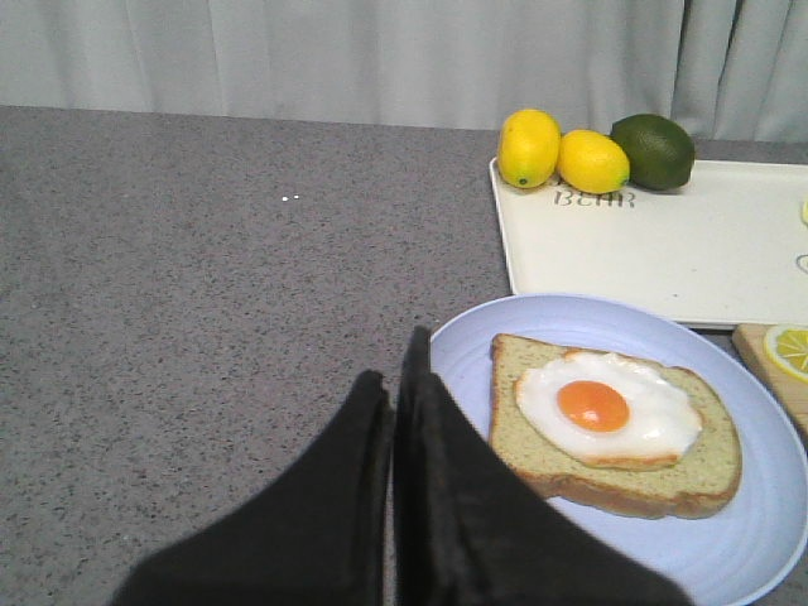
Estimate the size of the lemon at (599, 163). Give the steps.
Real size ≈ 6.6 cm
Endpoints: (559, 155), (629, 169)
Size in pixels = √((629 - 559)² + (169 - 155)²) = 71 px
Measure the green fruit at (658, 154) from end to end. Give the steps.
Real size ≈ 8.0 cm
Endpoints: (640, 114), (673, 187)
Size in pixels = √((673 - 640)² + (187 - 114)²) = 80 px
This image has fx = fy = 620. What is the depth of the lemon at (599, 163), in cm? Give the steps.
Distance = focal length × real size / size in pixels = 620 × 6.6 / 71 = 57.6 cm
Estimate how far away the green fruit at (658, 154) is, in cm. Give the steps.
Distance = focal length × real size / size in pixels = 620 × 8.0 / 80 = 62.0 cm
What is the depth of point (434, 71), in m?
0.704
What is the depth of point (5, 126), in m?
0.705
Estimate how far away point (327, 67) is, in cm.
70.0
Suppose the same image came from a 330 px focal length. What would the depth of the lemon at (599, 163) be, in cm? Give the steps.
Distance = focal length × real size / size in pixels = 330 × 6.6 / 71 = 30.7 cm
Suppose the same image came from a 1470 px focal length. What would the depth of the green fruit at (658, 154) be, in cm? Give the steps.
Distance = focal length × real size / size in pixels = 1470 × 8.0 / 80 = 147.0 cm
